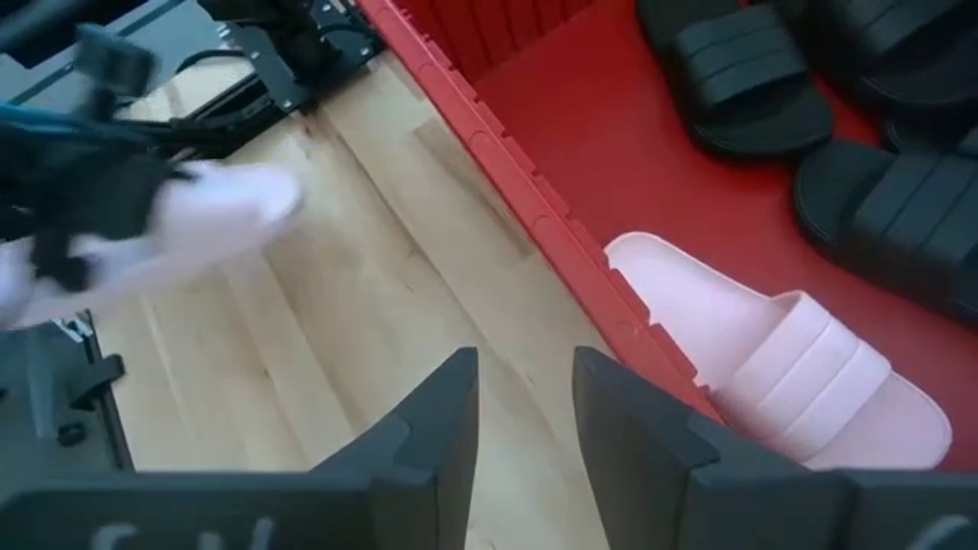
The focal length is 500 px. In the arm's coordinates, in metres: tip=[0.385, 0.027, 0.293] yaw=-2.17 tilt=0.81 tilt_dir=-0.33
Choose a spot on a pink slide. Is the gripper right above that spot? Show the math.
Pink slide: pixel (810, 391)
Spot straight below the gripper: (604, 455)
Gap right in the picture ~ 0.124 m
Gap up in the picture ~ 0.028 m
Picture right, in the arm's axes = (cos(yaw), sin(yaw)) = (cos(-2.17), sin(-2.17)) = (-0.564, -0.826)
Picture up, in the arm's axes = (-sin(yaw), cos(yaw)) = (0.826, -0.564)
Move = gap right * picture right + gap up * picture up = 0.124 * (-0.564, -0.826) + 0.028 * (0.826, -0.564) = (-0.047, -0.118) m
Target = tip + move = (0.385, 0.027) + (-0.047, -0.118) = (0.338, -0.091) m
Distance to move = sqrt((-0.047)**2 + (-0.118)**2) = 0.127 m
Lined up (within 0.02 m)? 0.127 >= 0.02, so no
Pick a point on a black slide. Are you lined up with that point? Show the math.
Black slide: pixel (755, 112)
Spot straight below the gripper: (604, 455)
Gap right in the picture ~ 0.147 m
Gap up in the picture ~ 0.259 m
Picture right, in the arm's axes = (cos(yaw), sin(yaw)) = (cos(-2.17), sin(-2.17)) = (-0.564, -0.826)
Picture up, in the arm's axes = (-sin(yaw), cos(yaw)) = (0.826, -0.564)
Move = gap right * picture right + gap up * picture up = 0.147 * (-0.564, -0.826) + 0.259 * (0.826, -0.564) = (0.131, -0.267) m
Target = tip + move = (0.385, 0.027) + (0.131, -0.267) = (0.516, -0.240) m
Distance to move = sqrt(0.131**2 + (-0.267)**2) = 0.297 m
Lined up (within 0.02 m)? 0.297 >= 0.02, so no
